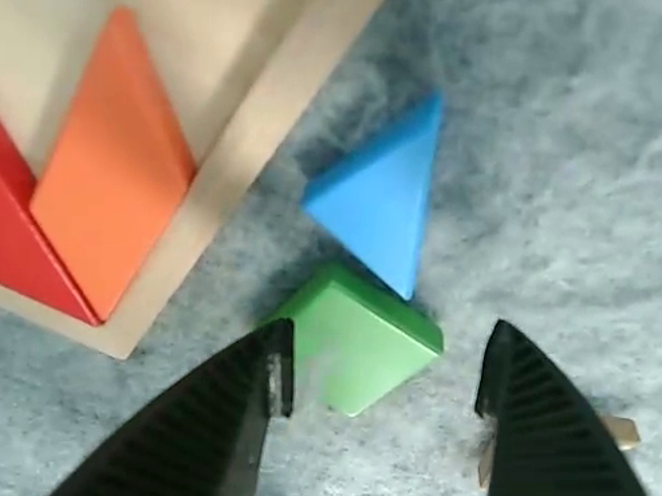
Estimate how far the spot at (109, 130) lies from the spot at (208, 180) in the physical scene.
2.0cm
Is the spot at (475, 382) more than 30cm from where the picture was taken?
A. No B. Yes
A. No
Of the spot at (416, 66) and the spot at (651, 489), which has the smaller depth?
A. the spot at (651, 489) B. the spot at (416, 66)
B. the spot at (416, 66)
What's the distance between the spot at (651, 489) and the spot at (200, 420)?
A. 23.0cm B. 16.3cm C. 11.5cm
B. 16.3cm
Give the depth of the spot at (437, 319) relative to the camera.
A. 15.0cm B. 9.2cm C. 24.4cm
A. 15.0cm
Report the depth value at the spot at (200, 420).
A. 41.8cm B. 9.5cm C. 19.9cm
B. 9.5cm
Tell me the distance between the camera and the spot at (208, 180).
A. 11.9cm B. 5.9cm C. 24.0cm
A. 11.9cm
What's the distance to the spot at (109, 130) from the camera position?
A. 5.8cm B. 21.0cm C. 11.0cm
C. 11.0cm
